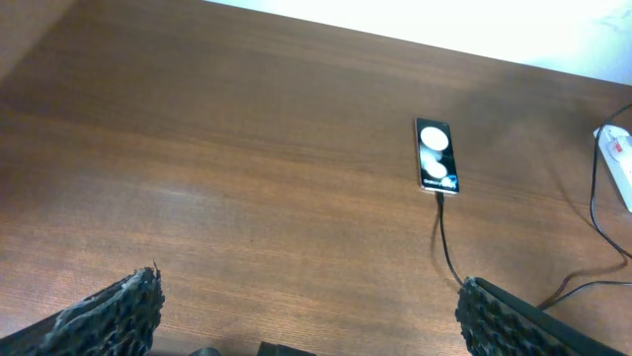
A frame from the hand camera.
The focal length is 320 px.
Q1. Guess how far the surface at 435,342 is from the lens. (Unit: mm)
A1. It's 433 mm away.

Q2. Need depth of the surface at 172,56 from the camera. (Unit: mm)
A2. That's 647 mm.

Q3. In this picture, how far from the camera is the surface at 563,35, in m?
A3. The surface at 563,35 sits about 0.749 m away.

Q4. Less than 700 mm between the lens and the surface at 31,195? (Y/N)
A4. Y

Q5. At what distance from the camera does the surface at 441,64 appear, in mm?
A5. Looks like 766 mm.

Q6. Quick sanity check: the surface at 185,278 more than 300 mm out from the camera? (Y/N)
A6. Y

